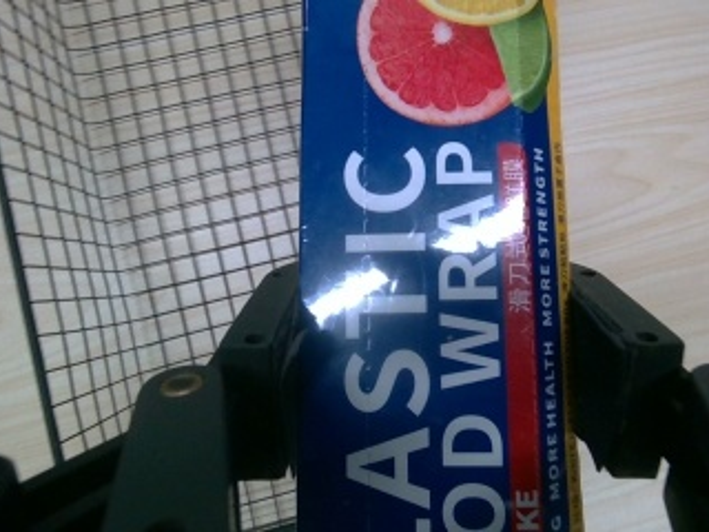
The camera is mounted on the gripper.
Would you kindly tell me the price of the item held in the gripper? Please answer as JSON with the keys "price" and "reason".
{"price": null, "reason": "The price cannot be told from this photo."}
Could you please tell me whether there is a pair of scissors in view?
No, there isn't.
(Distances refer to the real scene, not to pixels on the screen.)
How much is the distance from the point at x=568, y=91 to the point at x=114, y=229? No need to be exact. Reply in plain English.
distance from the point at x=568, y=91 to the point at x=114, y=229 is roughly 25 cm
What distance is the box at x=428, y=333 from the camera at? No need to be exact. Reply in plain English.
Judging by eye, the box at x=428, y=333 is 7 cm from the camera.
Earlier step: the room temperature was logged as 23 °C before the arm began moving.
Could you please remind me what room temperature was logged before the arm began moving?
The room temperature was logged as 23 °C.
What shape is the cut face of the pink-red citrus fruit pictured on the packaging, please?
The cut face of the fruit is round.
